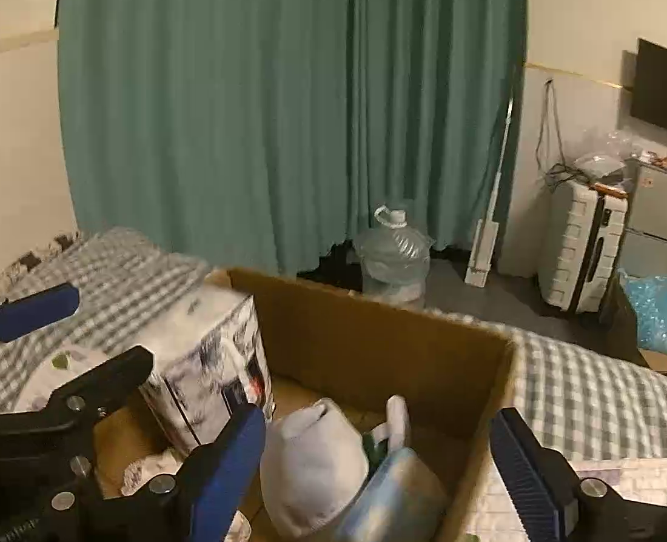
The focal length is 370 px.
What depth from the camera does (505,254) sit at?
1.888 m

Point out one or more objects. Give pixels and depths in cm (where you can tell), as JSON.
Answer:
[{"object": "grey checked sheet", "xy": [652, 402], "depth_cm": 24.1}, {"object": "pale blue plush toy", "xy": [331, 481], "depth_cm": 17.8}, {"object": "cream cloth", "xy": [155, 465], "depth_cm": 20.8}, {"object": "water jug", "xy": [392, 256]}, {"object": "white wrapped pack", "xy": [210, 365], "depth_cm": 19.8}, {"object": "open cardboard box", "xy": [476, 420]}]

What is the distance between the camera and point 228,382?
0.210 metres

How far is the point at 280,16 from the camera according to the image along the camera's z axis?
1224 mm

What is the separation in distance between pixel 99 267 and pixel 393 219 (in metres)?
1.099

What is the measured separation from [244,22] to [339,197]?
1137 mm

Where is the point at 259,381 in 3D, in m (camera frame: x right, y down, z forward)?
(-0.050, 0.072, 0.237)

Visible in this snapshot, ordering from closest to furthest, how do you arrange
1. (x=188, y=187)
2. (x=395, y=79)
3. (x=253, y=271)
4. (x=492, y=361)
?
(x=492, y=361) < (x=253, y=271) < (x=188, y=187) < (x=395, y=79)

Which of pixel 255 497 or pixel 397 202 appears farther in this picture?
pixel 397 202

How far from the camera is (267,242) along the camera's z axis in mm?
1519

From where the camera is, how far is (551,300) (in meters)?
1.484

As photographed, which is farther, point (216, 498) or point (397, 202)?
point (397, 202)

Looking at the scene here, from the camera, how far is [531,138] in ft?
5.260

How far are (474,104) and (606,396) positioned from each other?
5.963 ft

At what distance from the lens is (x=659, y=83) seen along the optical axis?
1.098 m

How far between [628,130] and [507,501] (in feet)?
6.298

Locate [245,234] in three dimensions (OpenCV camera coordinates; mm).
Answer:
(-333, -141, 1382)

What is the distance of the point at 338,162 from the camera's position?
6.360ft
